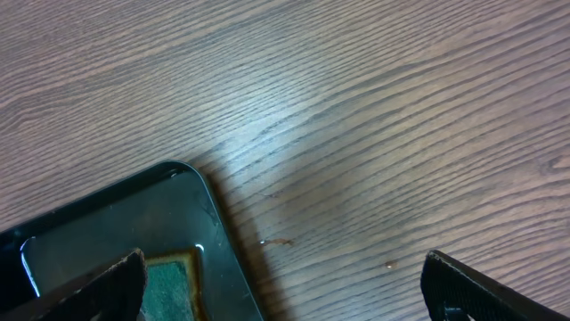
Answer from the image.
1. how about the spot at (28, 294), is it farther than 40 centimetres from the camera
nope
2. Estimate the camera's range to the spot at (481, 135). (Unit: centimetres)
23.3 centimetres
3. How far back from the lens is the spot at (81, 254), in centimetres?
23.7 centimetres
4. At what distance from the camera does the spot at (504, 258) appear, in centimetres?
23.4 centimetres
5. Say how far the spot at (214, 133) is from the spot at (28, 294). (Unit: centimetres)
19.8 centimetres
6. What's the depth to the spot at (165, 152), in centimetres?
23.9 centimetres
